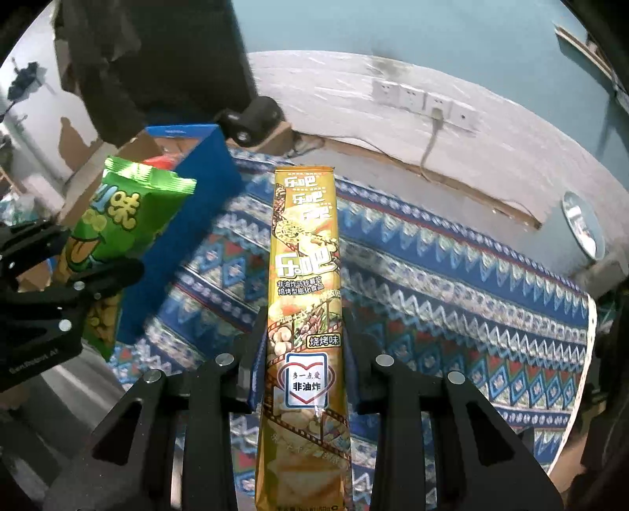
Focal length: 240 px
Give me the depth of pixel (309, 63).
64.4 cm
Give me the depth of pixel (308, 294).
10.8 cm
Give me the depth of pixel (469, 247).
25.4 cm
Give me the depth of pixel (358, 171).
85.3 cm
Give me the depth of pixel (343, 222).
30.4 cm
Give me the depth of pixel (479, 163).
61.7 cm
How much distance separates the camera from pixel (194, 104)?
65.7 cm
